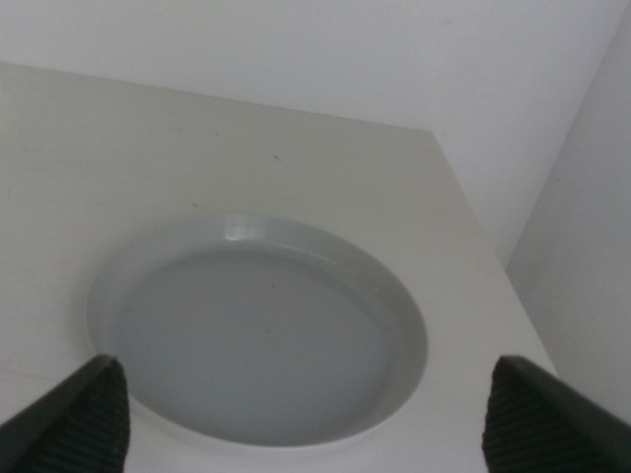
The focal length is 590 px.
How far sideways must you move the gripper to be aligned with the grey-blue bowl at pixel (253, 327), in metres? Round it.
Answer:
0.02m left
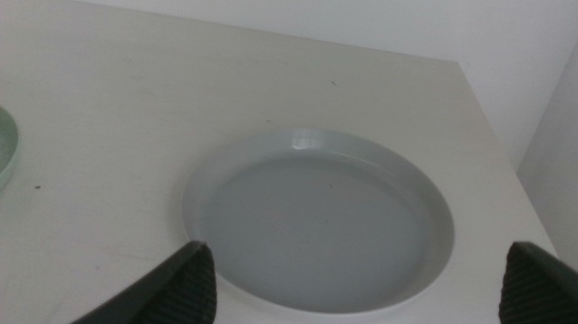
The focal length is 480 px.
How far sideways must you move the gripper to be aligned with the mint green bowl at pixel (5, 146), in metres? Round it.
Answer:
0.25m left
